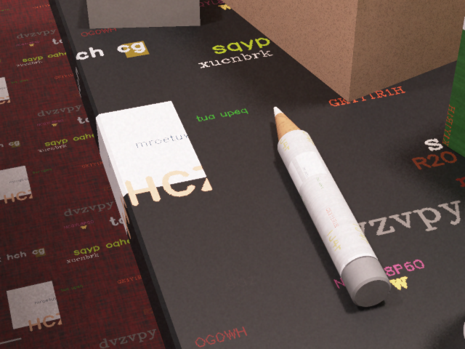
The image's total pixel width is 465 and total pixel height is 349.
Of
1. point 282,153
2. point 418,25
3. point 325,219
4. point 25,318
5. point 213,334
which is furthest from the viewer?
point 25,318

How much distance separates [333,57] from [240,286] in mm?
165

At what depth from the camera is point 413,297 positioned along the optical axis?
1.334 ft

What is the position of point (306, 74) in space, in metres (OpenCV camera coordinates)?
(0.043, -0.058, 0.542)

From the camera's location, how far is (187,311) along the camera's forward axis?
1.315 ft

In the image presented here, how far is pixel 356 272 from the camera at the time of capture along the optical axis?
0.396m

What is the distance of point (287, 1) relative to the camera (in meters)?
0.539

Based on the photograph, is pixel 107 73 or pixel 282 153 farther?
pixel 107 73

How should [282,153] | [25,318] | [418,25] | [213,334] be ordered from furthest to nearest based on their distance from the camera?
1. [25,318]
2. [418,25]
3. [282,153]
4. [213,334]

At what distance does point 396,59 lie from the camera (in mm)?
522

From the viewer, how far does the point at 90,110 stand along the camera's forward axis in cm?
53.3

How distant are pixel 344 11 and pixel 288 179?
98 mm

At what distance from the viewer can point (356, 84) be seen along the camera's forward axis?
516mm

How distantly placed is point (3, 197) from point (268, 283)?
1.148 m

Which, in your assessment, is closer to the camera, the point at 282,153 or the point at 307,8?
the point at 282,153

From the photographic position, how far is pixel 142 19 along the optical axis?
22.84 inches

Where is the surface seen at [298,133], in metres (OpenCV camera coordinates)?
(0.034, -0.021, 0.469)

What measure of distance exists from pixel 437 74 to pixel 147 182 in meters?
0.189

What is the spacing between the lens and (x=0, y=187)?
1.513 m

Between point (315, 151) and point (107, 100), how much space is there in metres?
0.131

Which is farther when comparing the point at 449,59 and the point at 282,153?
the point at 449,59

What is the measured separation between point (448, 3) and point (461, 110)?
82mm

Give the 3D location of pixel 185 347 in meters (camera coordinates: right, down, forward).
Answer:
(-0.019, 0.072, 0.386)
